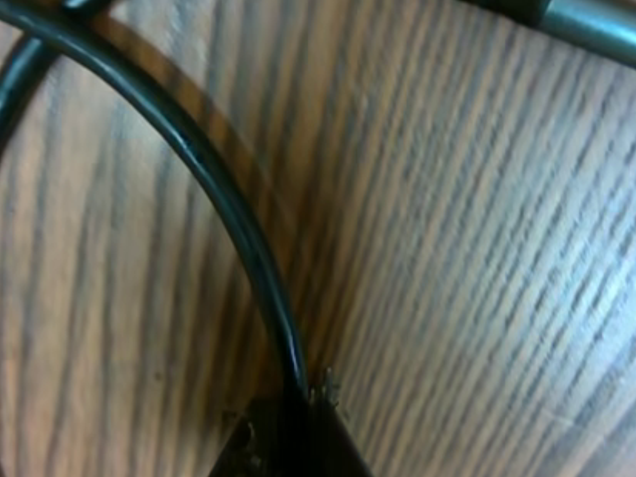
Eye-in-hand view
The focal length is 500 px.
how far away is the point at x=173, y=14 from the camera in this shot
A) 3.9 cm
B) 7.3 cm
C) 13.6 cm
B
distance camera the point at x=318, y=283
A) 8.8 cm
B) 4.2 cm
A
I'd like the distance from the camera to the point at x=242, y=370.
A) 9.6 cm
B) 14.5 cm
A
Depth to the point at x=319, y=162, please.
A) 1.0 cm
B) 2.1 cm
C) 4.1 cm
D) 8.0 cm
D
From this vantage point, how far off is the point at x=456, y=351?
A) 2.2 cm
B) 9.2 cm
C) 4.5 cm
B
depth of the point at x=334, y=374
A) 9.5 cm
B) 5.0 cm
A
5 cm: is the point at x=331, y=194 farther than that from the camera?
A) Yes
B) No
A
